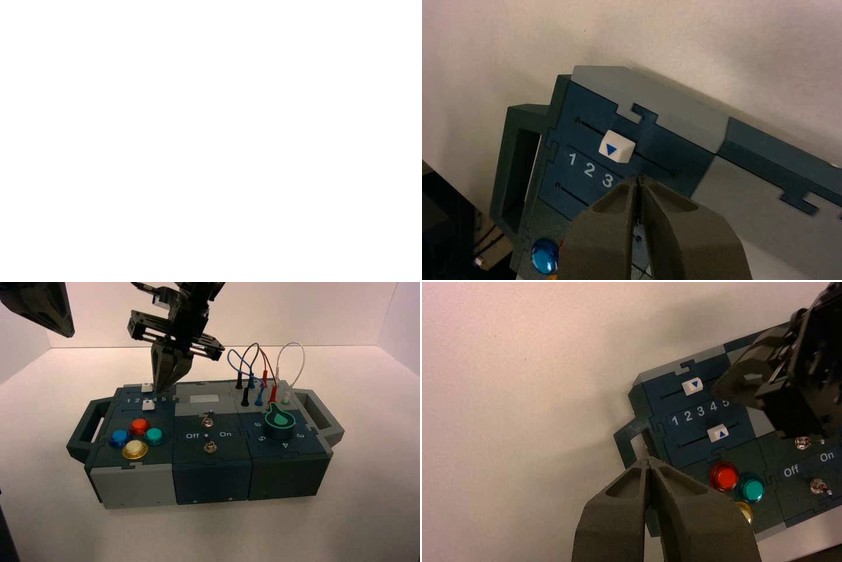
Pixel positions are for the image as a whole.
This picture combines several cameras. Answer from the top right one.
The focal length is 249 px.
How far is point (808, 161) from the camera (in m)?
0.14
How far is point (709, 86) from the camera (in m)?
0.20
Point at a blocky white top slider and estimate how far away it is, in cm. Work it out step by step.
Position in the image: (617, 147)
Edge pixels: (601, 140), (631, 155)
Size in pixels = sqrt((631 - 601)**2 + (155 - 140)**2) = 34 px
Real size ~ 2.0 cm
Distance from the camera = focal length * real size / size in pixels = 249 * 2.0 / 34 = 14.6 cm
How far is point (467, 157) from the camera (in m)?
0.37
